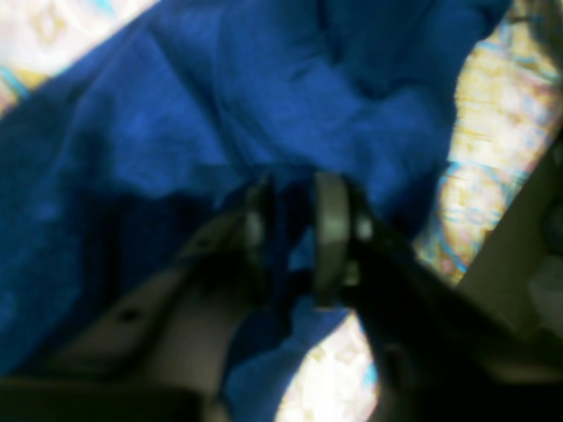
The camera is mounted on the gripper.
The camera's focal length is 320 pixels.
Input: What distance separates the point at (452, 143) from the camera? Tell me briefly.
Output: About 9.5 inches from the camera.
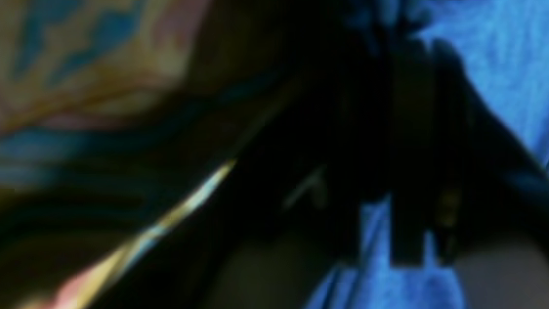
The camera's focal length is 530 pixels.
Input: What distance separates the point at (271, 1) from the camera? Tell me briefly.
Output: About 3.8 inches from the camera.
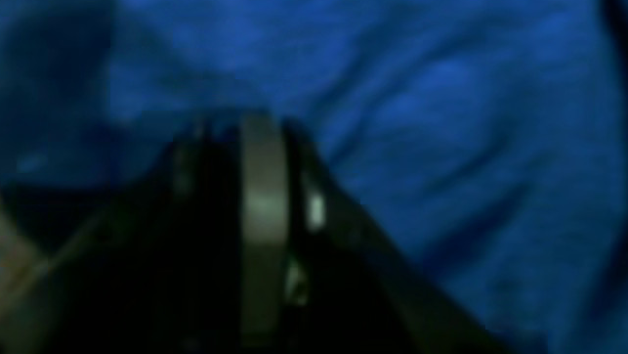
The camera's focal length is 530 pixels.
Input: What distance separates the point at (252, 264) from the camera? Tell me briefly.
Output: About 3.8 inches from the camera.
